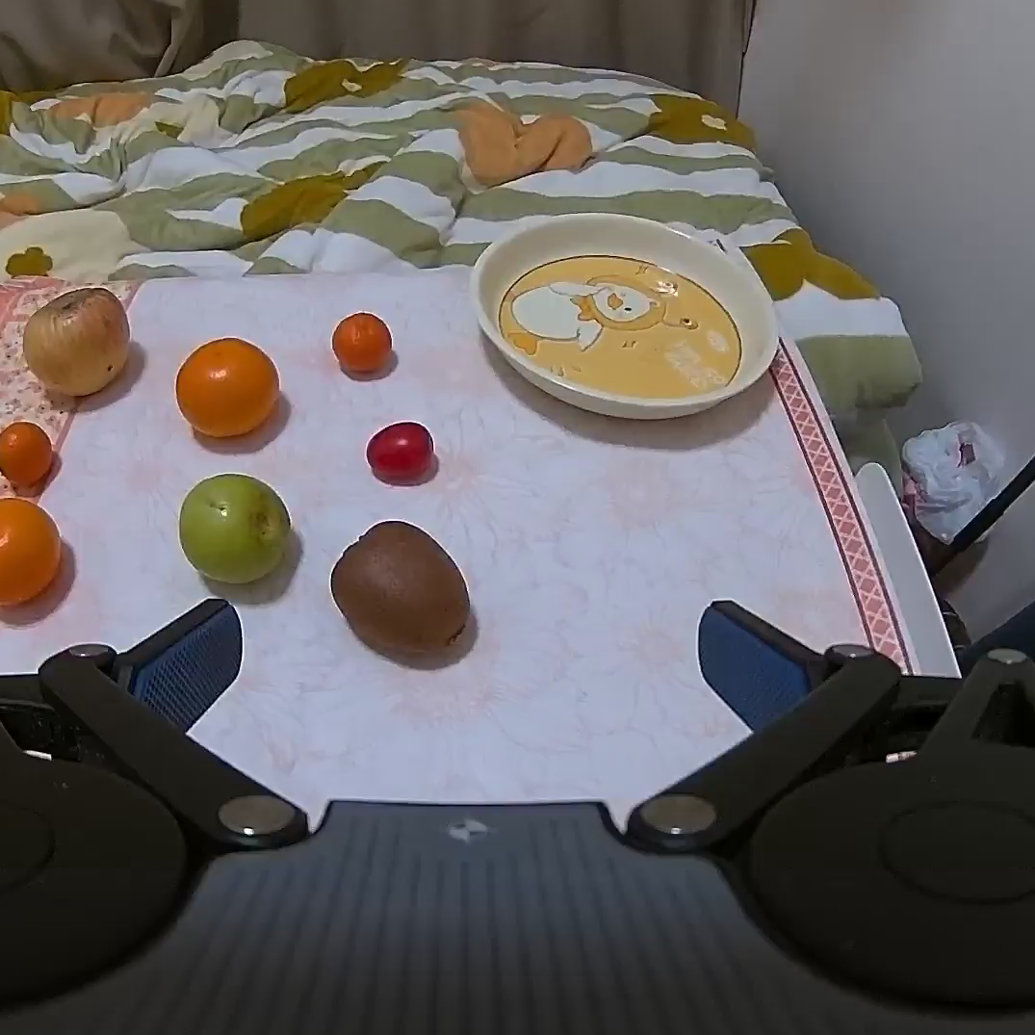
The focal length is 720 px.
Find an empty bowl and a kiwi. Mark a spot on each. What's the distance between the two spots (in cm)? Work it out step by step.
Empty bowl: at (627, 316), depth: about 48.2 cm
Kiwi: at (398, 583), depth: about 30.4 cm
Gap in the image plane: about 20.2 cm
Depth gap = 48.2 - 30.4 = 17.8 cm
Distance = sqrt(gap in the image plane^2 + depth gap^2) = sqrt(20.2^2 + 17.8^2) = 26.9 cm
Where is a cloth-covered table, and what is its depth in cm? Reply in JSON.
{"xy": [601, 536], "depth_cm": 36.6}
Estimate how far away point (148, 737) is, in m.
0.068
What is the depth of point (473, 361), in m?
0.456
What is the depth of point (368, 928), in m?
0.043
